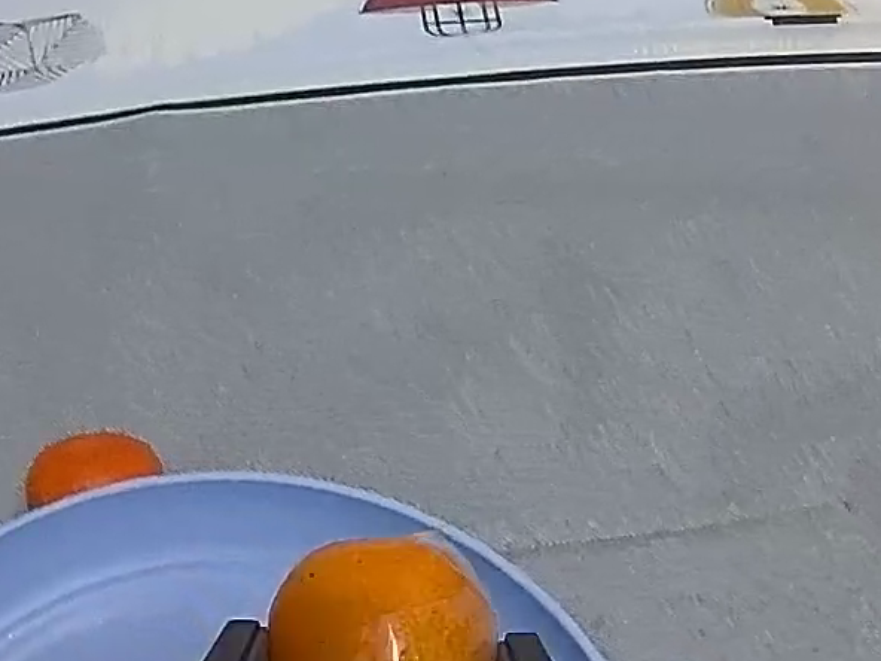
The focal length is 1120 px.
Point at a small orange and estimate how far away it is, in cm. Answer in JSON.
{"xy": [94, 459], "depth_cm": 28.9}
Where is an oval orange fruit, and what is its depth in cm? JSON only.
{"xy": [383, 627], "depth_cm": 13.2}
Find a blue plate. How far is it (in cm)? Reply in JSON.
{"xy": [110, 587], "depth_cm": 26.1}
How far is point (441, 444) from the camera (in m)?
0.312
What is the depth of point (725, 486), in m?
0.296
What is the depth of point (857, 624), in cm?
26.4
